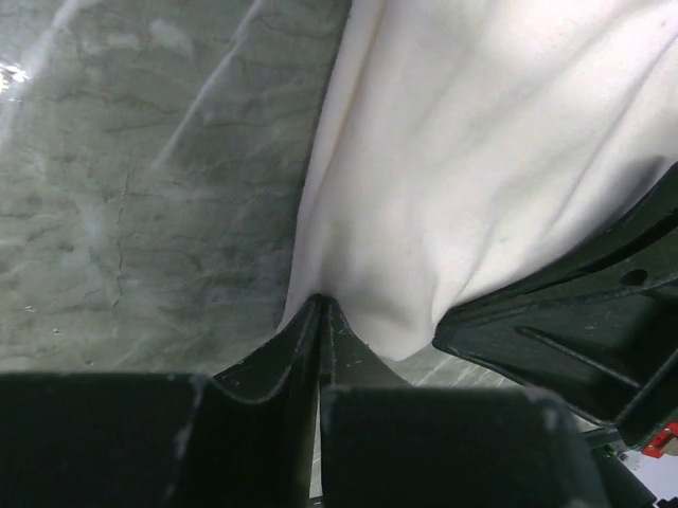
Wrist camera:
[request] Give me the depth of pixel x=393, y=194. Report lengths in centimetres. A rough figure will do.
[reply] 13 cm.
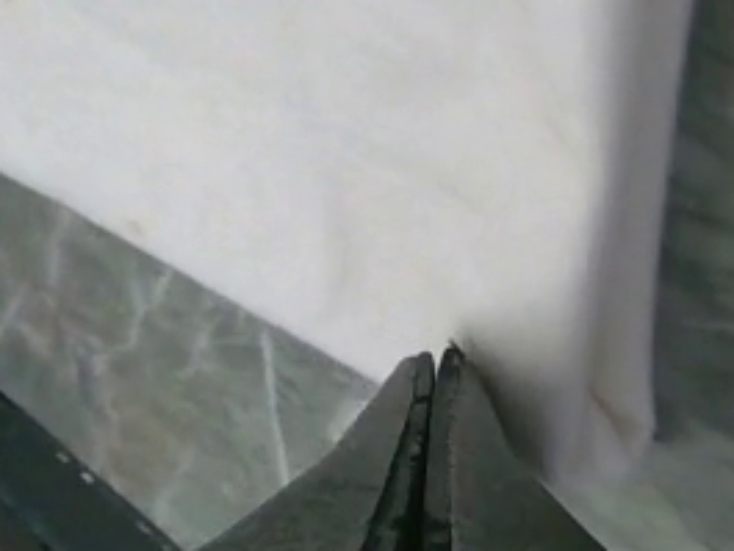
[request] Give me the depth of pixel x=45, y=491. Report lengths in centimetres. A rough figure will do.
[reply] 38 cm.
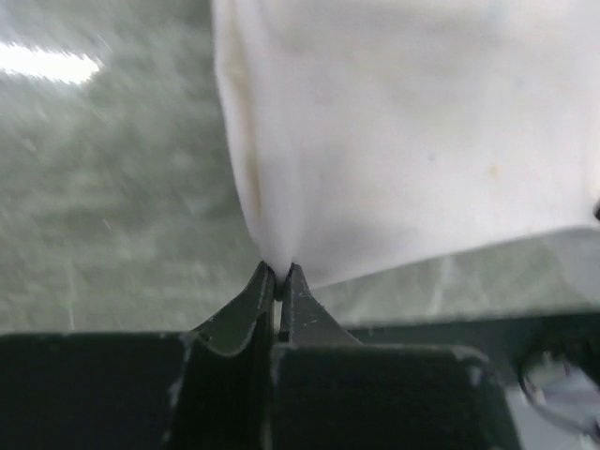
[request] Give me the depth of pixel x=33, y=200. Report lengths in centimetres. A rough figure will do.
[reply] 15 cm.
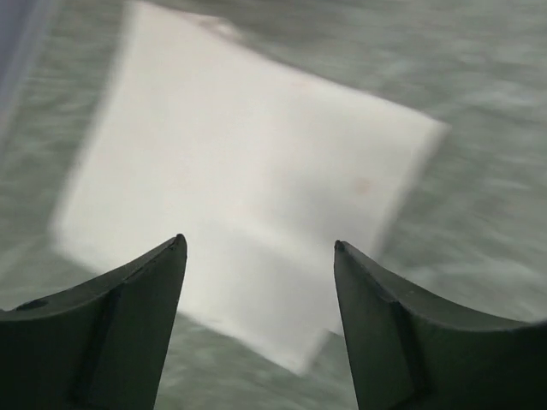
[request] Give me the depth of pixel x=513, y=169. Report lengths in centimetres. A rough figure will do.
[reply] 27 cm.
